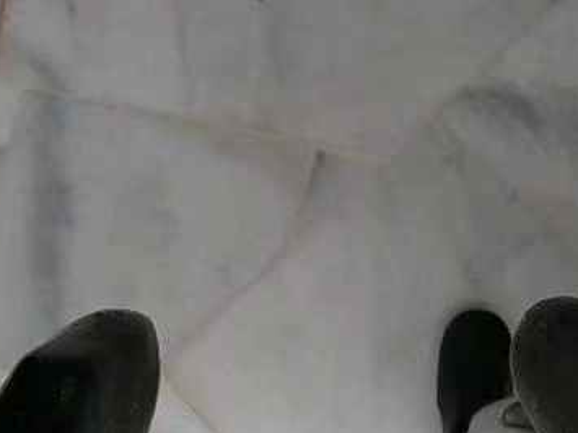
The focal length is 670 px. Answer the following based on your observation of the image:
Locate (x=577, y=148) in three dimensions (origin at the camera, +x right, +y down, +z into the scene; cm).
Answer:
(27.9, -6.5, 65.0)

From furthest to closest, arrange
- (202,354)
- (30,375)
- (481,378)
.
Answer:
(202,354), (481,378), (30,375)

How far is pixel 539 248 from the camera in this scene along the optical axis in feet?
2.10

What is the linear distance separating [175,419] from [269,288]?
16.7cm

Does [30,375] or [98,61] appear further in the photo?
[98,61]

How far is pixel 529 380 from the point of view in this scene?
9.6 cm

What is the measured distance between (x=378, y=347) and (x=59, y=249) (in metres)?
0.35

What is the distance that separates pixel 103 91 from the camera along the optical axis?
72.3cm

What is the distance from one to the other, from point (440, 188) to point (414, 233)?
52 mm

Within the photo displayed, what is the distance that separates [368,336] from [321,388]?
7.0 cm

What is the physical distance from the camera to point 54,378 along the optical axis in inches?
2.75

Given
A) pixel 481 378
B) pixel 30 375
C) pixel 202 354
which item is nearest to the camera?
pixel 30 375

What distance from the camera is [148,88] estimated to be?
0.71 m

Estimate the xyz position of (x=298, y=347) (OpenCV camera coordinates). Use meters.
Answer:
(0.009, 0.132, 0.659)

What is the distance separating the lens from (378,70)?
68.4 centimetres

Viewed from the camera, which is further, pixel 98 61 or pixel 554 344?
pixel 98 61

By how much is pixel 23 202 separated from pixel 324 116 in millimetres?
338

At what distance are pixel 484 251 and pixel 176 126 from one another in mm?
340

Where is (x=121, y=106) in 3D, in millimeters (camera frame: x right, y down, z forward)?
(-179, -116, 717)

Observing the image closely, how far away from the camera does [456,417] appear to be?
599 millimetres

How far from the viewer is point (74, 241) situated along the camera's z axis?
2.320 ft

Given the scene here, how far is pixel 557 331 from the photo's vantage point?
0.295 feet

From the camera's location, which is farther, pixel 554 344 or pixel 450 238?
pixel 450 238
